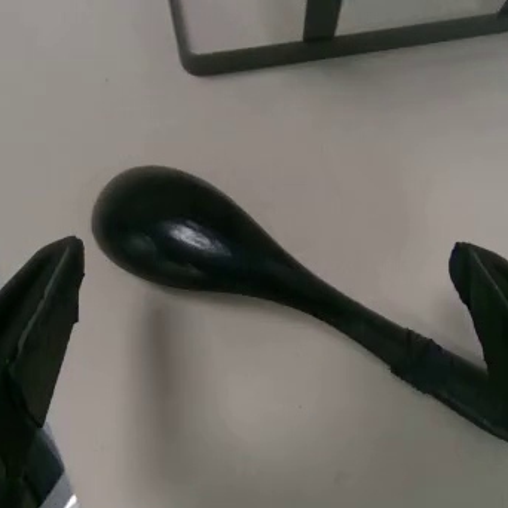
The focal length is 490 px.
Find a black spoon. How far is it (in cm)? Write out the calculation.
Pixel: (174, 232)
Endpoints: (100, 196), (459, 357)
Apparent size = √((459 - 100)² + (357 - 196)²) = 393 px
Actual size ≈ 13.8 cm
Distance = focal length · actual size / apparent size = 490 · 13.8 / 393 = 17.2 cm
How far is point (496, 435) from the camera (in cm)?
16.9
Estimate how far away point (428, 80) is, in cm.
20.8
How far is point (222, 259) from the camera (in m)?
0.16
